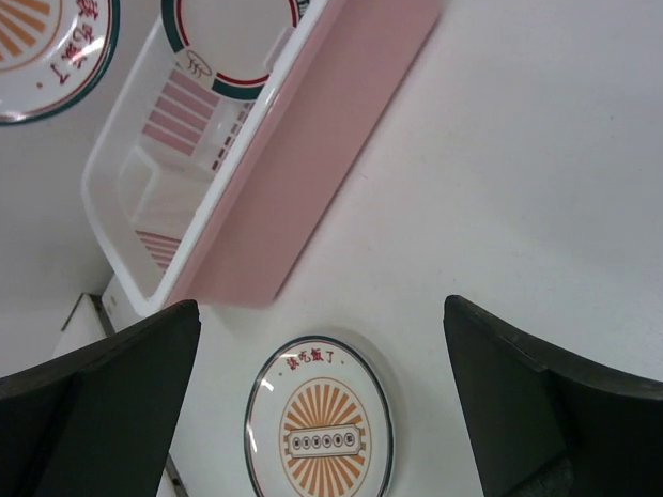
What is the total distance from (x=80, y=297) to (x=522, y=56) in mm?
825

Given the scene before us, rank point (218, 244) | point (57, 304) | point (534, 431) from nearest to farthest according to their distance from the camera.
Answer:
1. point (534, 431)
2. point (218, 244)
3. point (57, 304)

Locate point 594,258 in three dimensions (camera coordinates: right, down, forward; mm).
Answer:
(186, 7, 294)

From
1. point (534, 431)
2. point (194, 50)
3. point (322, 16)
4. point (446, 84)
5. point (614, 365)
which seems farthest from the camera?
point (194, 50)

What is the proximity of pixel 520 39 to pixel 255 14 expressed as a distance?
0.936ft

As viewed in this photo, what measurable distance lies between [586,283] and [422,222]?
14.4 cm

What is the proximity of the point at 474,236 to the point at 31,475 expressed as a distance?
33.6 cm

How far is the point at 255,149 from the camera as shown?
34.1 centimetres

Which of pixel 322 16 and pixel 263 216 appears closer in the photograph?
pixel 322 16

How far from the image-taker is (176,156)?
1.947 feet

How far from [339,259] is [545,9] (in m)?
0.294

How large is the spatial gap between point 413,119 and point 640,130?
0.195 meters

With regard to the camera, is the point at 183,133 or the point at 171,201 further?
the point at 183,133

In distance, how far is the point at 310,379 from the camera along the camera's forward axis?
1.374 ft

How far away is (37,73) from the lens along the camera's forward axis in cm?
35.8

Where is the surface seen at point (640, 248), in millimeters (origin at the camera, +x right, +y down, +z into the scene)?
(207, 0, 279)

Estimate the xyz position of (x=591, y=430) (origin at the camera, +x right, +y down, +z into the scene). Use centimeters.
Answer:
(4.0, 2.8, 6.3)

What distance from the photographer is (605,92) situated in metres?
0.318

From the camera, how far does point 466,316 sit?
0.402 feet

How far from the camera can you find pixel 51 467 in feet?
0.235

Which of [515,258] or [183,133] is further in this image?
[183,133]

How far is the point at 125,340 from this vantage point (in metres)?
0.103

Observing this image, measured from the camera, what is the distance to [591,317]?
0.285 metres
